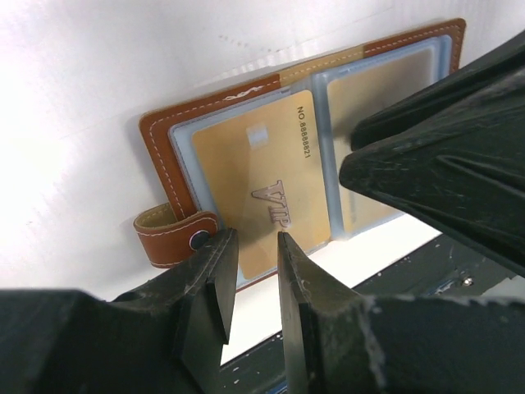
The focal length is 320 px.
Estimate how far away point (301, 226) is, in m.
0.165
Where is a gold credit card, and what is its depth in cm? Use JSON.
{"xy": [259, 158], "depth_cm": 13.7}
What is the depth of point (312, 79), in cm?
13.3
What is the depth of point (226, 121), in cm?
12.4
